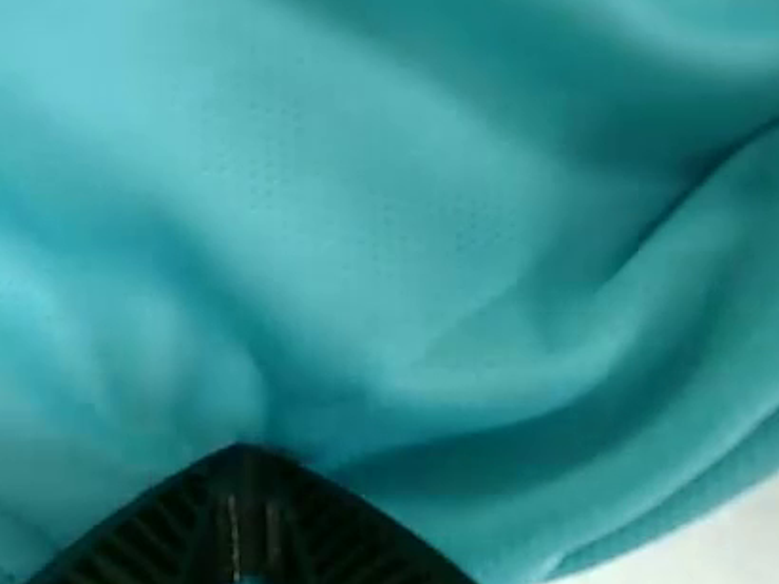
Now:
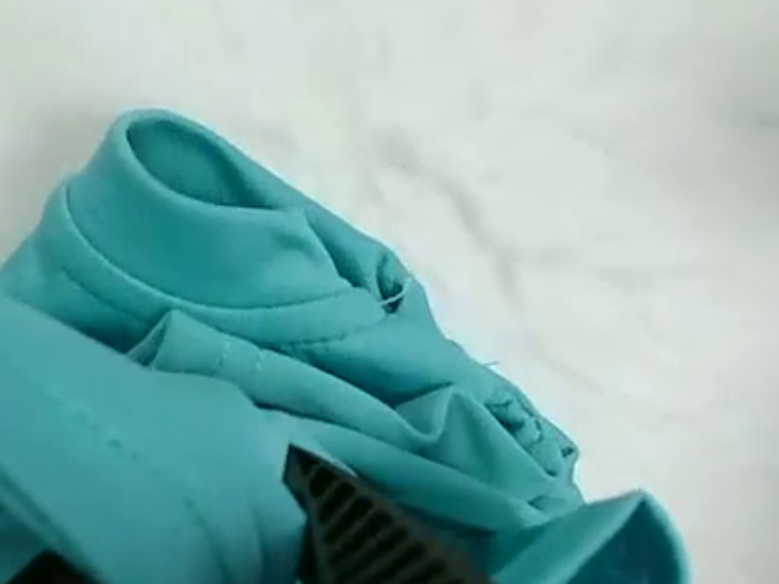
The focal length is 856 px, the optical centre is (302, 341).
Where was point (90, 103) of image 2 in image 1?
out of view
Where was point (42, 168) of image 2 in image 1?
out of view
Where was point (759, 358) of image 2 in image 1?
out of view
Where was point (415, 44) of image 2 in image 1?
out of view
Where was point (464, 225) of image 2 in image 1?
out of view
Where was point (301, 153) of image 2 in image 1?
out of view
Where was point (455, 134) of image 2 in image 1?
out of view
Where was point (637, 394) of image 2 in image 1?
out of view
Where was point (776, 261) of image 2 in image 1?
out of view
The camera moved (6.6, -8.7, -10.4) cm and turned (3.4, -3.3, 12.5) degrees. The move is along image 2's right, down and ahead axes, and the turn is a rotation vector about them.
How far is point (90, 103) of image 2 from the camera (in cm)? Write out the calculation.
Same point in image 1: out of view, so can't triangulate
Estimated depth: about 17.1 cm
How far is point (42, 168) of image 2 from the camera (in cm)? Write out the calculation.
Same point in image 1: out of view, so can't triangulate
Estimated depth: about 17.5 cm
